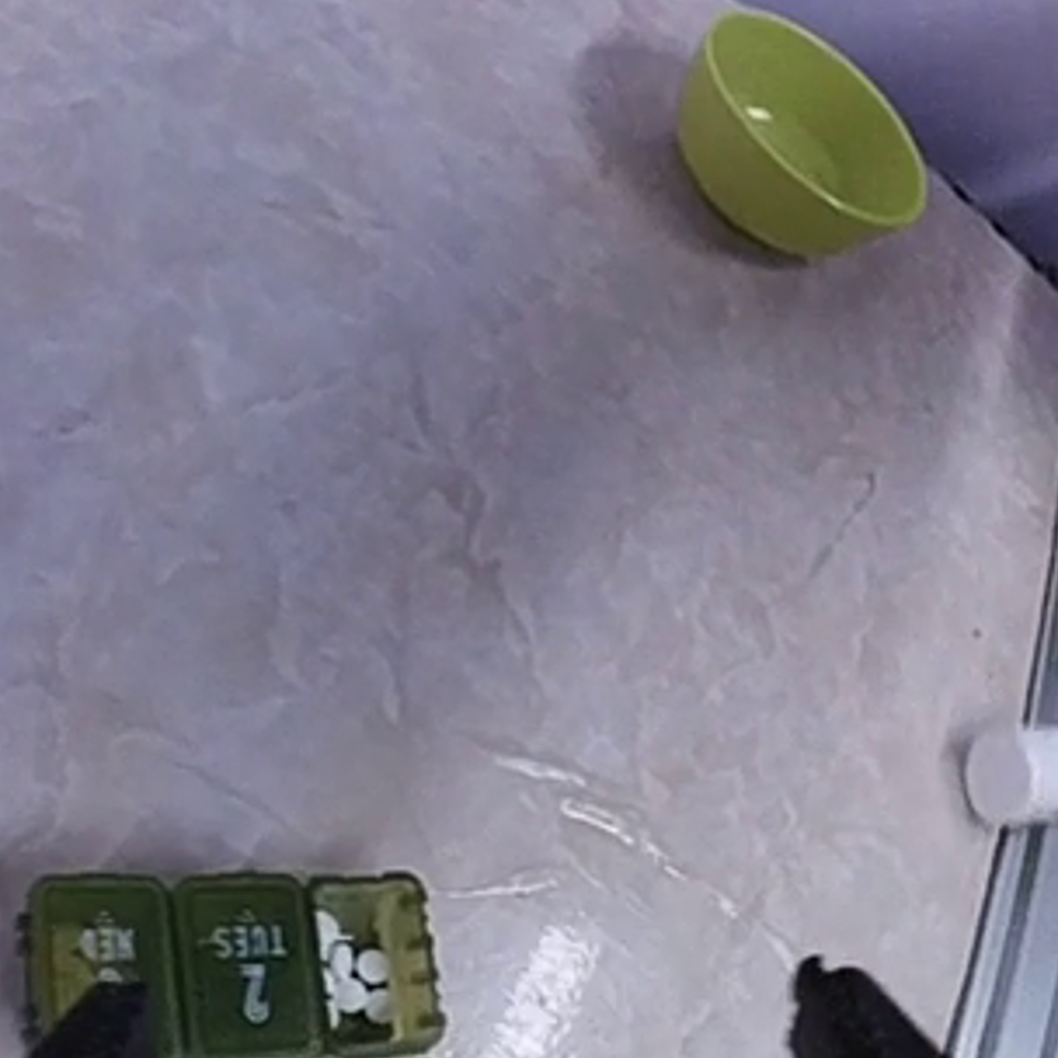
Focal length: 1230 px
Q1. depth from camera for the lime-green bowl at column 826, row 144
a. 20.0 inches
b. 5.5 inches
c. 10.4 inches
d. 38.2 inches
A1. a

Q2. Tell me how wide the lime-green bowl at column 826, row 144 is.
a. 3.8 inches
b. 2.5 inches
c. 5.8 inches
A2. a

